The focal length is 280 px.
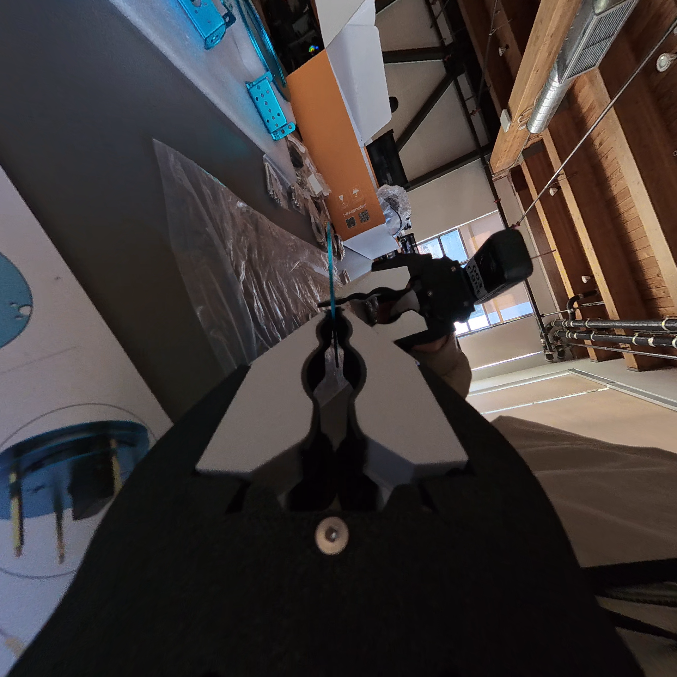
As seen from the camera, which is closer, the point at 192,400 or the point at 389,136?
the point at 192,400

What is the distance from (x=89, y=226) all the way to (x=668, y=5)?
15.061 ft

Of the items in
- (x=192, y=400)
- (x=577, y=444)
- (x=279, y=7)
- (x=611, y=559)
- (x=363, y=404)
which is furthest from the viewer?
(x=279, y=7)

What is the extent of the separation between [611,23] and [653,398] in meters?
3.487

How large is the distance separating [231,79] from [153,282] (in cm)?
26.7

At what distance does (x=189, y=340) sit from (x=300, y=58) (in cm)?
363.3

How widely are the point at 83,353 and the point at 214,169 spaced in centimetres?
17.0

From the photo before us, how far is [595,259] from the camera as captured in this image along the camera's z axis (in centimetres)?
399.3

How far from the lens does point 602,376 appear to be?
13.233 feet

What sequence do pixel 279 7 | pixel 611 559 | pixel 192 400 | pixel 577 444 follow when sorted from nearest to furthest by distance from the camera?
pixel 192 400 < pixel 611 559 < pixel 577 444 < pixel 279 7

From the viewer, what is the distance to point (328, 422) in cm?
25.1

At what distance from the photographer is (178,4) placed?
8.77 inches

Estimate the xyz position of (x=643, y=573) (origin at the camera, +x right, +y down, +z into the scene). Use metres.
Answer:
(0.188, 0.145, 0.175)

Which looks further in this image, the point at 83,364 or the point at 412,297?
the point at 412,297

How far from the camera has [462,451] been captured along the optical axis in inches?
2.69

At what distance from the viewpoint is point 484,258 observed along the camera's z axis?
25.4 cm

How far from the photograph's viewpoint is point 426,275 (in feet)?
0.976

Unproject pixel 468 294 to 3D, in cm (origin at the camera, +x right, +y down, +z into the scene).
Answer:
(13.8, -4.7, 30.2)

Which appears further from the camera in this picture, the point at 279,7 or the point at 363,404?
the point at 279,7

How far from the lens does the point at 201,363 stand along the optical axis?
0.468 feet

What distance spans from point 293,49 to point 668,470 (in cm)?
367.8

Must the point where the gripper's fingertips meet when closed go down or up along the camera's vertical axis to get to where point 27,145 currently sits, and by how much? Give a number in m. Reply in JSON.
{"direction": "up", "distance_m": 0.054}

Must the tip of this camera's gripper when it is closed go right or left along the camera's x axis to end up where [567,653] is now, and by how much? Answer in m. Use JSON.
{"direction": "right", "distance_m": 0.031}

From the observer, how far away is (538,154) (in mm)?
4859

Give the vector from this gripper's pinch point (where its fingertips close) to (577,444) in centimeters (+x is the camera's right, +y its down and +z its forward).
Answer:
(25.2, 12.6, 14.7)

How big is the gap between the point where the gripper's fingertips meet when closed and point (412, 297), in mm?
174

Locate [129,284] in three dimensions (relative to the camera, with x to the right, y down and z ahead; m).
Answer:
(-0.089, -0.023, 0.120)
